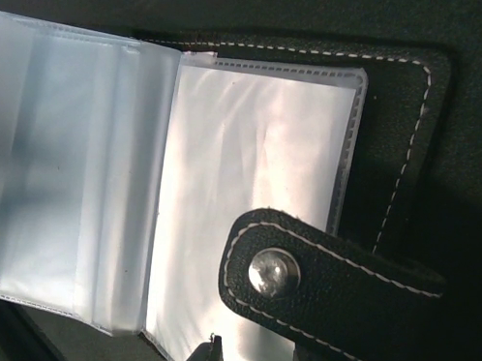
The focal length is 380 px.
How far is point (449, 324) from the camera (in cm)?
7.9
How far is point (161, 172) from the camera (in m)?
0.12
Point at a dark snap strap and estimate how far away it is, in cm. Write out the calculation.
Location: (330, 291)
Edges: (227, 245), (422, 332)
Size in pixels = √((422 - 227)² + (332 - 245)²) = 214 px
Actual size ≈ 3.7 cm
Distance from the camera = focal length × actual size / size in pixels = 380 × 3.7 / 214 = 6.6 cm
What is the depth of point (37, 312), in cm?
20.1
